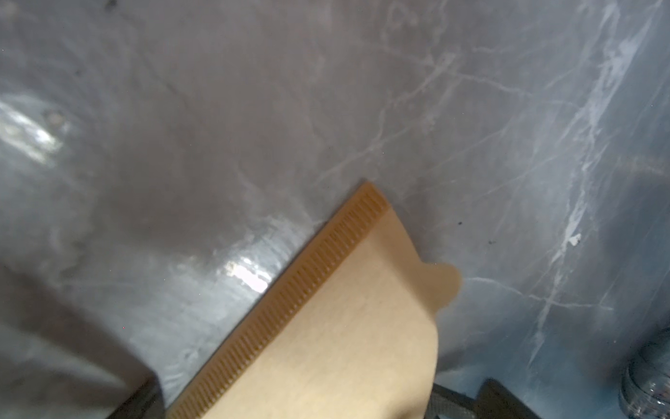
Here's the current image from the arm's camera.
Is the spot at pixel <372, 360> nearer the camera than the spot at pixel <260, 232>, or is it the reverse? The spot at pixel <260, 232>.
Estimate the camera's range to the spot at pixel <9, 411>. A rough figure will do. 8 cm.
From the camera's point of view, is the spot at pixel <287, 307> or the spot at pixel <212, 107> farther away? The spot at pixel <287, 307>.
